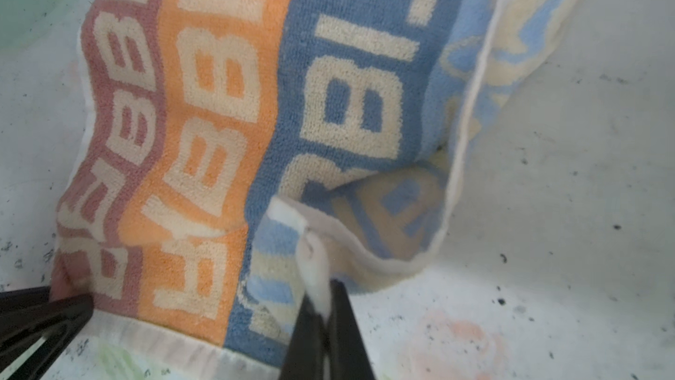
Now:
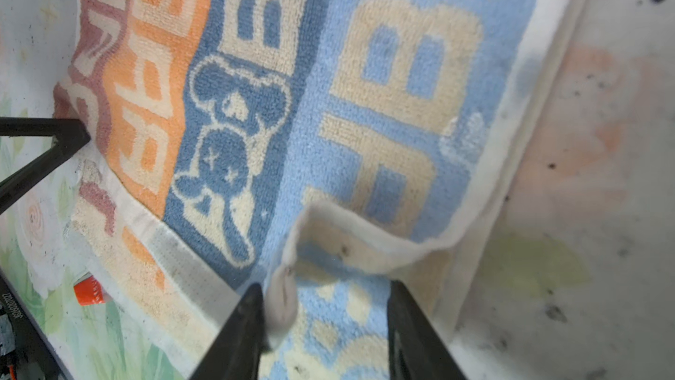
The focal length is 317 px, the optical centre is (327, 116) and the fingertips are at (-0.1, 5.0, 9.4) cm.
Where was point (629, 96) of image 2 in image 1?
[492, 356]
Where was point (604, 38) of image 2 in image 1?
[478, 318]
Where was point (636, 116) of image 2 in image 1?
[496, 370]
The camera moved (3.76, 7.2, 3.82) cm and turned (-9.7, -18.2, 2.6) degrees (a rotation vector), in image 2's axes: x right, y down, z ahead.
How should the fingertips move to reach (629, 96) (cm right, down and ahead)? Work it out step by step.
Same point in image 1: (492, 356)
Lens distortion: small, but non-square pixels can throw off triangulation
Estimated depth ~ 7.7 cm
Right of the camera = (x - centre x) * depth / focal length = (629 - 327) * 7.7 / 317 = 7.3 cm
Down from the camera = (y - centre y) * depth / focal length = (96 - 116) * 7.7 / 317 = -0.5 cm
Offset = (right, down, depth) - fingertips = (7.3, -0.5, 7.7) - (-0.1, 5.0, 9.4) = (7.4, -5.5, -1.7) cm
Is that point where the fingertips would close? no
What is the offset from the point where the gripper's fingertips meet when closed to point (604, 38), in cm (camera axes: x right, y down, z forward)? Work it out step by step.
Same point in image 1: (478, 318)
Lens distortion: small, but non-square pixels can throw off triangulation
Estimated depth ~ 7.8 cm
Right of the camera = (x - centre x) * depth / focal length = (604 - 327) * 7.8 / 317 = 6.8 cm
Down from the camera = (y - centre y) * depth / focal length = (38 - 116) * 7.8 / 317 = -1.9 cm
Offset = (right, down, depth) - fingertips = (6.8, -1.9, 7.8) - (-0.1, 5.0, 9.4) = (6.9, -6.9, -1.6) cm
Is that point where the fingertips would close? no
